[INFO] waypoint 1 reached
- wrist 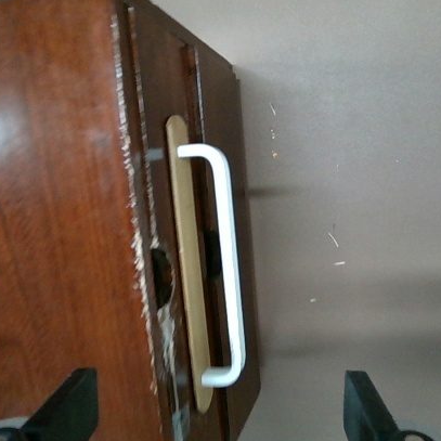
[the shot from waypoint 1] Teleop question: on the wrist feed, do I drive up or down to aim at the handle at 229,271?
up
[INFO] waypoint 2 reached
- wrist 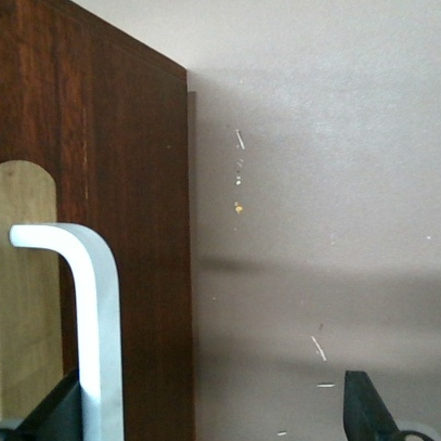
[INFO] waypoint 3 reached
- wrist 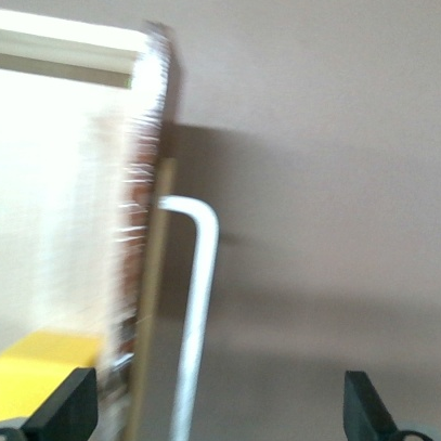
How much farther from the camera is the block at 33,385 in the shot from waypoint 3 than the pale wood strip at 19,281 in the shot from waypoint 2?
7.9 cm
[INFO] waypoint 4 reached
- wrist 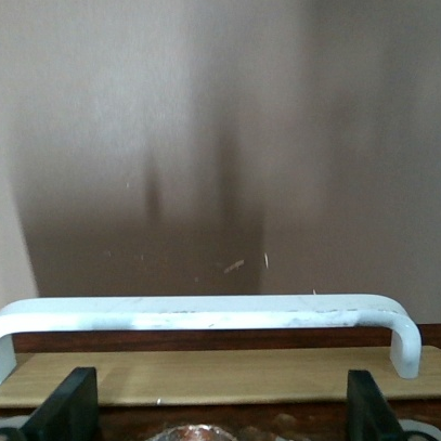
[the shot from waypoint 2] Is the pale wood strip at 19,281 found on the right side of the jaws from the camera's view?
no
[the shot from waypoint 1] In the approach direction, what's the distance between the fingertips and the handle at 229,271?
about 11.5 cm
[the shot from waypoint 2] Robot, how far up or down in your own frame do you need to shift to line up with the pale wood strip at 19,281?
4.3 cm up
